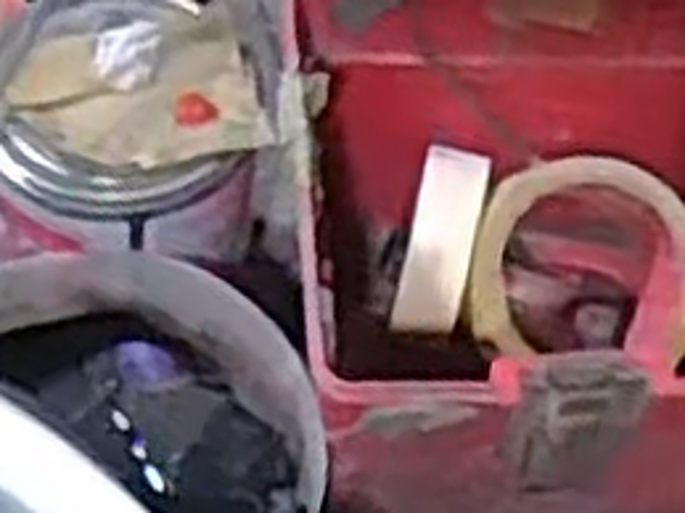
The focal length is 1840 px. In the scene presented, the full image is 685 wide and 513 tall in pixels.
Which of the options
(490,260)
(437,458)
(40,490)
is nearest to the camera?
(40,490)

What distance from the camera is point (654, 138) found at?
74.6cm

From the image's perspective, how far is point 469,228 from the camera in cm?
71.2

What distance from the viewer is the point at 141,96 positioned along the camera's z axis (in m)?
0.639

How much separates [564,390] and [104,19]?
21.9cm

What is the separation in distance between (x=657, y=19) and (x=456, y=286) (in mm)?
129

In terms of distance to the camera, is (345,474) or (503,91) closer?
(345,474)

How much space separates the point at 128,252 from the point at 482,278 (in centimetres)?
14.1

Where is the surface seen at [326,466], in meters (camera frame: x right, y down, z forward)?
(-0.005, 0.071, 0.622)

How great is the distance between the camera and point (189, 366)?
0.678 meters

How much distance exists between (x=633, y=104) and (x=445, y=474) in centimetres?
19.0

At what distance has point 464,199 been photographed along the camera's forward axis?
0.718 m

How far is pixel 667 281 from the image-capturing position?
73.2 centimetres

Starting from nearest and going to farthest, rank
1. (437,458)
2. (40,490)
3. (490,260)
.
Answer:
(40,490), (437,458), (490,260)

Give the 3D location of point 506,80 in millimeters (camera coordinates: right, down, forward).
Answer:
(64, -69, 717)

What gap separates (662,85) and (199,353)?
0.213 m

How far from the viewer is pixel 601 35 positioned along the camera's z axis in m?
0.708

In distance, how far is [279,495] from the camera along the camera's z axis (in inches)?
25.83

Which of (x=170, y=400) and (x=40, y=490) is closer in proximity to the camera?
(x=40, y=490)

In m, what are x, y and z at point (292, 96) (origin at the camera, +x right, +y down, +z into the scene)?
(-0.017, -0.055, 0.626)

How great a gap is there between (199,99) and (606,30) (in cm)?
16.7

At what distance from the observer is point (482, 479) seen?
0.630 meters

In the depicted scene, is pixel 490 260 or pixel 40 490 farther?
pixel 490 260
